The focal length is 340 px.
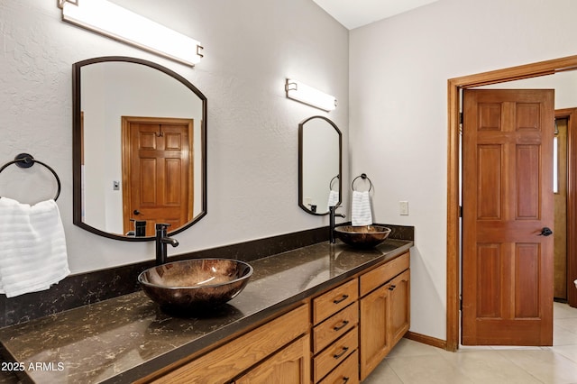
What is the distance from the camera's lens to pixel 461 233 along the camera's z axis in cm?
279

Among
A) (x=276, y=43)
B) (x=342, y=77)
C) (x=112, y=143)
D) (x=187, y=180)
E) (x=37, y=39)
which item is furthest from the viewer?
(x=342, y=77)

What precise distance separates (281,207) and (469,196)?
5.10 ft

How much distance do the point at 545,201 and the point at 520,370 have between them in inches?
50.4

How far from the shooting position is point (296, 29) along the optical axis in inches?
97.7

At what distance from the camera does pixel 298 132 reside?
2506 mm

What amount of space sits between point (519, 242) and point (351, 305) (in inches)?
68.0

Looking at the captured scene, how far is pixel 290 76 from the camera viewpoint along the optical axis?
2.43 m

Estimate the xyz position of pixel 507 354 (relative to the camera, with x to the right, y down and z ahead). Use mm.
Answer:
(1670, 1243, 2592)

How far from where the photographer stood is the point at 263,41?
219cm

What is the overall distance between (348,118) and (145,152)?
6.77ft

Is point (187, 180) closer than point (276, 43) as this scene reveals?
Yes

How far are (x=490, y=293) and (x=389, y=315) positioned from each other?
3.31ft

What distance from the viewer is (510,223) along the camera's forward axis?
8.91 feet

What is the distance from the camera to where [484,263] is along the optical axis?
108 inches

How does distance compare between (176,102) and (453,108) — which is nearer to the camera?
(176,102)

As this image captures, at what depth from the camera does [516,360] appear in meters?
2.51

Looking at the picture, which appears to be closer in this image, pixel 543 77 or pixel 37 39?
pixel 37 39

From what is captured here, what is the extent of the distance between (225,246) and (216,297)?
757 mm

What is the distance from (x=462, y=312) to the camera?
9.09 feet

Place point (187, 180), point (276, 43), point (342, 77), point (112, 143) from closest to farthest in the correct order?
point (112, 143) < point (187, 180) < point (276, 43) < point (342, 77)

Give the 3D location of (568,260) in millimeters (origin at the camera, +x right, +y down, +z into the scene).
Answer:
(2955, 719, 3582)

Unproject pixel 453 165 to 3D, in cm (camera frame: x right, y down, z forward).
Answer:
(127, -20, 261)
